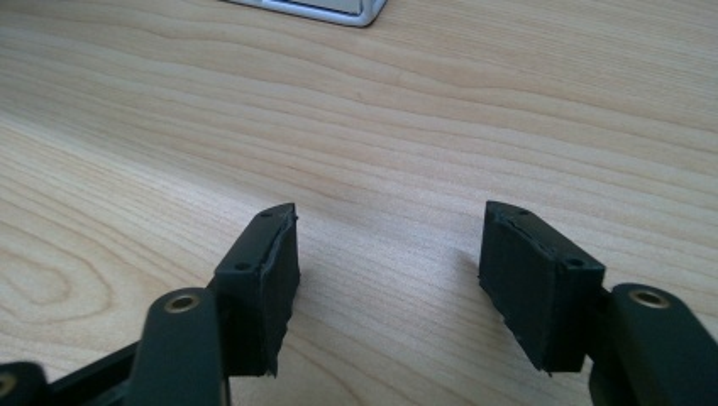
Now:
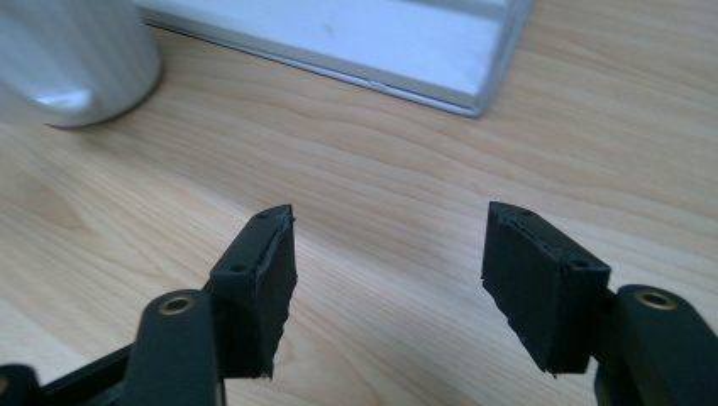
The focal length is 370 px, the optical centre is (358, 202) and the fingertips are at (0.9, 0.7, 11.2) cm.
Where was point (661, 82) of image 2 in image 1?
out of view
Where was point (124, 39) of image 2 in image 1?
out of view
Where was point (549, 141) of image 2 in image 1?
[446, 46]
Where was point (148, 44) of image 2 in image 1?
out of view
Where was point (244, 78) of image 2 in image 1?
[92, 1]
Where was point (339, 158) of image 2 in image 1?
[200, 77]
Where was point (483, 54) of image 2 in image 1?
out of view
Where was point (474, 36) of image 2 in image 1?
out of view
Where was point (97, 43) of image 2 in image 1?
out of view
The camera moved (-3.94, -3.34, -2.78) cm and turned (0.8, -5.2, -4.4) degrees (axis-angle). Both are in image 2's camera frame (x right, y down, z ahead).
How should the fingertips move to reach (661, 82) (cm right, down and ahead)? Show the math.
In image 1: out of view, so can't triangulate
Depth ≈ 21.3 cm
Right of the camera ≈ 17.7 cm
Down from the camera ≈ -7.0 cm
Offset = (right, down, depth) − fingertips = (17.7, -7.0, 21.3) − (0.9, 0.7, 11.2) = (16.8, -7.7, 10.1) cm
Between the fingers? no
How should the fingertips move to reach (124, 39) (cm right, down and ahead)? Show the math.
In image 1: out of view, so can't triangulate
Depth ≈ 18.8 cm
Right of the camera ≈ -12.0 cm
Down from the camera ≈ -8.4 cm
Offset = (right, down, depth) − fingertips = (-12.0, -8.4, 18.8) − (0.9, 0.7, 11.2) = (-12.9, -9.1, 7.6) cm
Between the fingers? no
